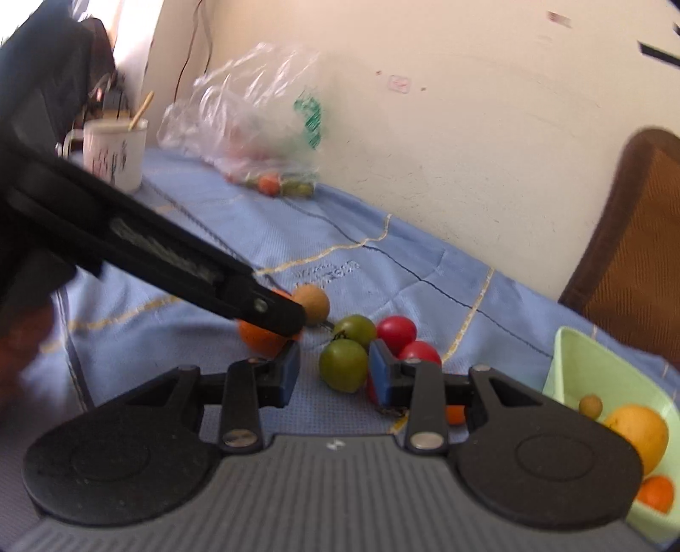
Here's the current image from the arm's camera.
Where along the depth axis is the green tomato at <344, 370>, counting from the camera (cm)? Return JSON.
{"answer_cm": 16.2}
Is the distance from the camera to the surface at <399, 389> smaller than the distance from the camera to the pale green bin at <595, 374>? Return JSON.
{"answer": true}
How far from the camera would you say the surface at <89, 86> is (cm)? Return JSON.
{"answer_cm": 50.0}
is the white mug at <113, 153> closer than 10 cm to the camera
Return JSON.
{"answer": false}
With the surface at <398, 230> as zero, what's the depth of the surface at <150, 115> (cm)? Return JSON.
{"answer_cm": 20.6}
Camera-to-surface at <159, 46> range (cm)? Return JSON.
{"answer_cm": 52.5}
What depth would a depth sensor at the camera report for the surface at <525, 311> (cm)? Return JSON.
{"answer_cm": 32.8}
